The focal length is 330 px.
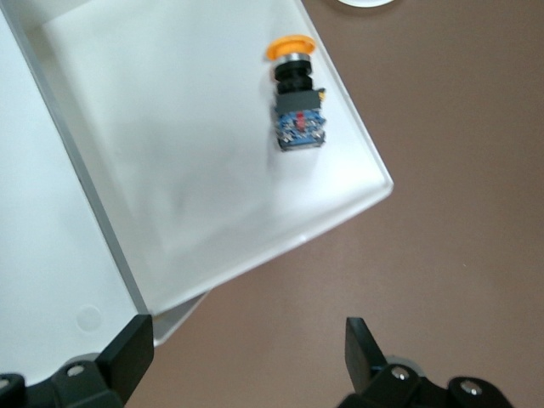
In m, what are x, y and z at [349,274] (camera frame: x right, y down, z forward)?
(0.108, 0.098, 0.470)

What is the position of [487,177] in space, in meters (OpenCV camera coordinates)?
(0.302, -0.040, 0.462)

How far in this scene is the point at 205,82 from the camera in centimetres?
27.3

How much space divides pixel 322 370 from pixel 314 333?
0.054 metres

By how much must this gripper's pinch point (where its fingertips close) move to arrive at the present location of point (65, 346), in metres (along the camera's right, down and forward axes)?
(-0.115, 0.025, 0.032)

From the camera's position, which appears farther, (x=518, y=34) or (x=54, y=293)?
(x=518, y=34)

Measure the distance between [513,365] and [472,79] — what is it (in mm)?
407

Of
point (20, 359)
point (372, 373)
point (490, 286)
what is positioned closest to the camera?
point (372, 373)

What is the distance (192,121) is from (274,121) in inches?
2.69

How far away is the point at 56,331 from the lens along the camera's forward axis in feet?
0.644

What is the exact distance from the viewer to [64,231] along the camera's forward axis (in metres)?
0.197

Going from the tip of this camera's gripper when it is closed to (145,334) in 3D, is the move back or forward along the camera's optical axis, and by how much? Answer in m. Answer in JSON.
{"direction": "back", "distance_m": 0.022}

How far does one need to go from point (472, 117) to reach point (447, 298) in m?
0.260

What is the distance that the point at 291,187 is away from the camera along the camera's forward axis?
26.9 cm

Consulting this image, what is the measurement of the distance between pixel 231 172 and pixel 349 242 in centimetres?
25.9

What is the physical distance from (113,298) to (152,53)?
199 millimetres

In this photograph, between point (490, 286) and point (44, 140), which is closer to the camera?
point (44, 140)

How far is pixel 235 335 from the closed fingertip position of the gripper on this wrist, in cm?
34.3

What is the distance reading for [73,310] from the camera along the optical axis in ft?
0.644

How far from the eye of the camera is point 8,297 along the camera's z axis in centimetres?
19.8

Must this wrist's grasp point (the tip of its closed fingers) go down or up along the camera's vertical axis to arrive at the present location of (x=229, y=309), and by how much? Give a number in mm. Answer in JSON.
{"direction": "down", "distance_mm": 93}

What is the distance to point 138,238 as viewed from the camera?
10.53 inches

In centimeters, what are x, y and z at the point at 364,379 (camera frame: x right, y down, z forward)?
(3.3, 6.3, 11.8)

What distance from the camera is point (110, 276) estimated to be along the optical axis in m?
0.195

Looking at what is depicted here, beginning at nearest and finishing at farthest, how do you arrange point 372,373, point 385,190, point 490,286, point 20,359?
point 372,373 < point 20,359 < point 385,190 < point 490,286

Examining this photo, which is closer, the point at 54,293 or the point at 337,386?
the point at 54,293

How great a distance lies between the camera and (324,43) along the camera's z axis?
47.8 centimetres
